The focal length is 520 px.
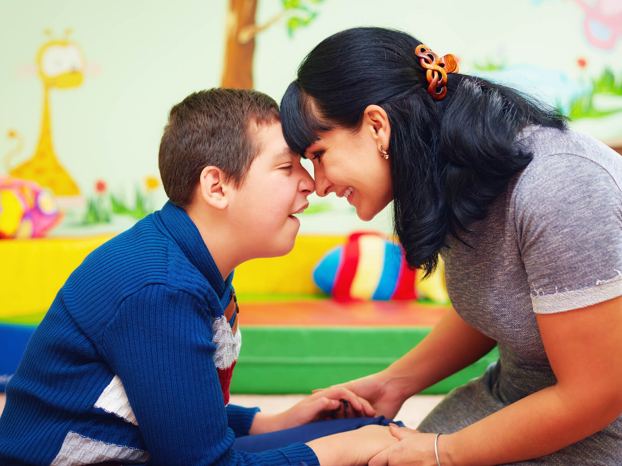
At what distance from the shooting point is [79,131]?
277cm

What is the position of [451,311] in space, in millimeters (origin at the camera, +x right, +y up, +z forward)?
(312, -174, 1160)

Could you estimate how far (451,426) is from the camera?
3.67 feet

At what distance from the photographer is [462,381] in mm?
2105

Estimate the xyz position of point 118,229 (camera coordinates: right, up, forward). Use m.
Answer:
(-1.07, 0.02, 2.84)

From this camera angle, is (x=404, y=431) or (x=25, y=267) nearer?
(x=404, y=431)

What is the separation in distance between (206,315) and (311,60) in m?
0.48

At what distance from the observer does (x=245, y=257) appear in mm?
1007

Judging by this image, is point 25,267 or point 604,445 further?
point 25,267

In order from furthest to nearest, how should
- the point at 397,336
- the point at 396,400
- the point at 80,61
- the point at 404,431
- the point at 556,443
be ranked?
1. the point at 80,61
2. the point at 397,336
3. the point at 396,400
4. the point at 404,431
5. the point at 556,443

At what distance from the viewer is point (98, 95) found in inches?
110

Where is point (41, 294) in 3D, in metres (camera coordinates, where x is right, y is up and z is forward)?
(-1.13, -0.26, 2.13)

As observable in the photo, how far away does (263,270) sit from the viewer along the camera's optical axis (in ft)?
8.51

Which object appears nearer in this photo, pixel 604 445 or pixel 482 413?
pixel 604 445

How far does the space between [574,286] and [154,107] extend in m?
2.55

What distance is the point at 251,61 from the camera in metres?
2.84

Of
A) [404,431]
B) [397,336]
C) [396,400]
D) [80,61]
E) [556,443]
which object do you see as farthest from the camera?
[80,61]

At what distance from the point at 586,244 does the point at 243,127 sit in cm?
60

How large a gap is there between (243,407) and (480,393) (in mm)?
517

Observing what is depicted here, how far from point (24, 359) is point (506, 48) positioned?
297 centimetres

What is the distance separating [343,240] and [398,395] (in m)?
1.49

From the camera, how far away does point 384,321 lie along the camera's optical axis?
2127mm

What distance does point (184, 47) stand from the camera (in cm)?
281
